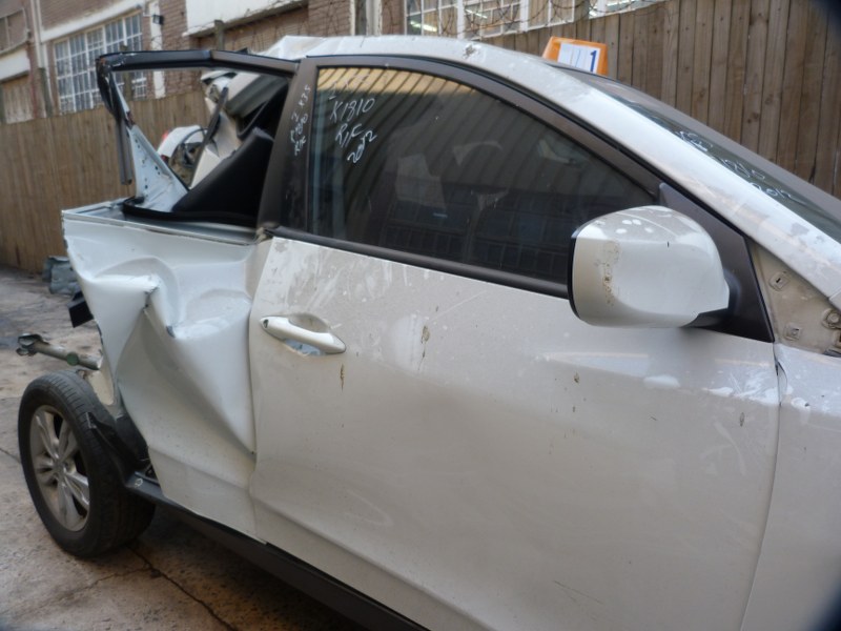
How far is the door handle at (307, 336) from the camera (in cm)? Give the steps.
Edge pixels: (260, 321), (345, 349)
Actual span ≈ 18.8 cm
Span in the image = √((345 - 260)² + (349 - 321)²) = 89 px
Focal length ≈ 610 px
Distance from the camera = focal length × actual span / span in the image = 610 × 18.8 / 89 = 128.9 cm
